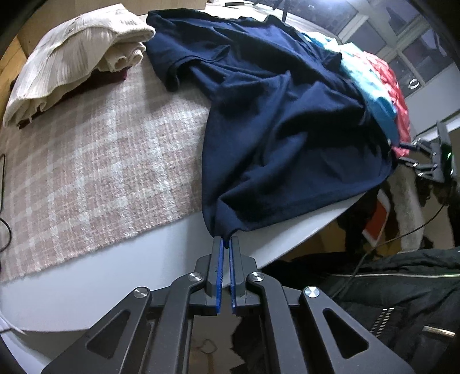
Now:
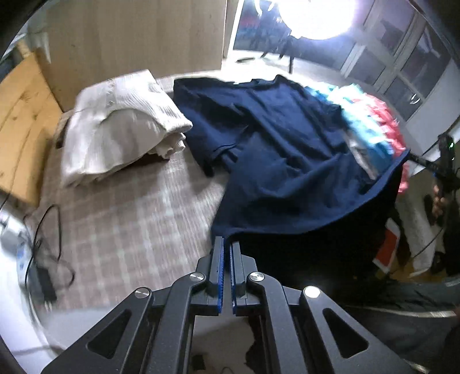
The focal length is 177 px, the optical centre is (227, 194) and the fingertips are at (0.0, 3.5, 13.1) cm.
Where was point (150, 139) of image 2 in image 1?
[100, 49]
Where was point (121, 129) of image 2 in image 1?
[73, 49]
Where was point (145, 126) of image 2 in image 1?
[98, 38]
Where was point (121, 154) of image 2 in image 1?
[66, 73]
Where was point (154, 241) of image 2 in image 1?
[88, 177]
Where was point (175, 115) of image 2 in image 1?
[135, 23]
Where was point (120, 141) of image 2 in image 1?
[69, 61]
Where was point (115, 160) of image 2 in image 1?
[59, 80]
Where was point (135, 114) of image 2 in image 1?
[91, 31]
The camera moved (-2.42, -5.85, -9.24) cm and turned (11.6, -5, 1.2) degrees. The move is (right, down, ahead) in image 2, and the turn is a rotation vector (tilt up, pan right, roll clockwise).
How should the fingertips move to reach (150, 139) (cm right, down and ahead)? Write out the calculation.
Match in image 1: (100, 49)
Lens distortion: too large to triangulate
Estimated depth ≈ 25.4 cm
Right of the camera ≈ -12.4 cm
Down from the camera ≈ -8.8 cm
From the fingertips = (right, down, depth) - fingertips = (-12.4, -8.8, 25.4) - (0.0, 3.5, 13.1) = (-12.4, -12.3, 12.3) cm
Between the fingers? no
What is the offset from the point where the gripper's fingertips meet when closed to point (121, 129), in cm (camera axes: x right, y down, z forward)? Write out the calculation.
Match in image 1: (73, 49)
Lens distortion: too large to triangulate
Estimated depth ≈ 24.7 cm
Right of the camera ≈ -18.1 cm
Down from the camera ≈ -11.2 cm
From the fingertips = (right, down, depth) - fingertips = (-18.1, -11.2, 24.7) - (0.0, 3.5, 13.1) = (-18.1, -14.7, 11.6) cm
Between the fingers? no
